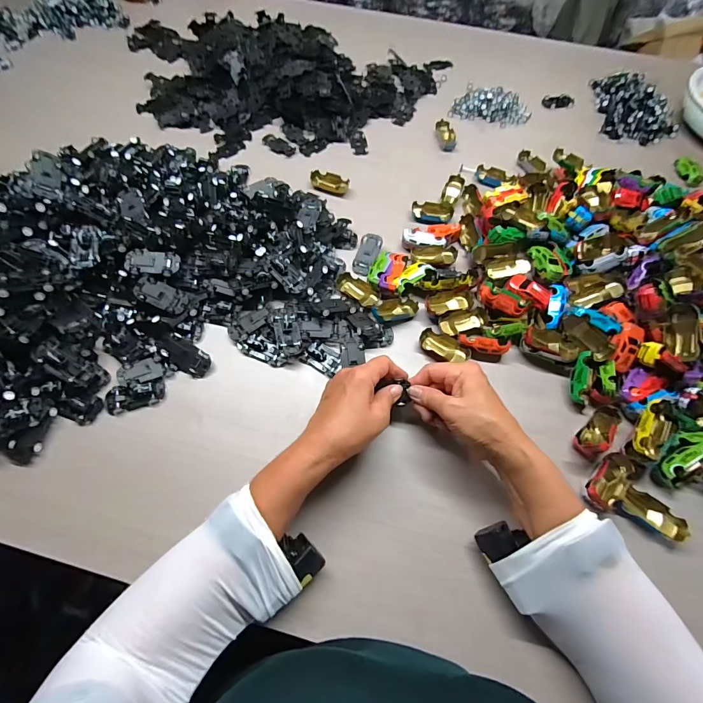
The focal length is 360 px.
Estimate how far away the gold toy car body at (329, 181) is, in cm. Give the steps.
Endpoints: (309, 178), (349, 188)
Physical size ~ 6.7 cm
Size in pixels = sqrt((349 - 309)**2 + (188 - 178)**2) = 41 px
Depth = focal length * physical size / size in pixels = 360 * 6.7 / 41 = 58.8 cm
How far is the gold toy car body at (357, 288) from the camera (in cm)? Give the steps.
Endpoints: (337, 277), (379, 302)
Physical size ~ 6.6 cm
Size in pixels = sqrt((379 - 337)**2 + (302 - 277)**2) = 49 px
Depth = focal length * physical size / size in pixels = 360 * 6.6 / 49 = 48.5 cm
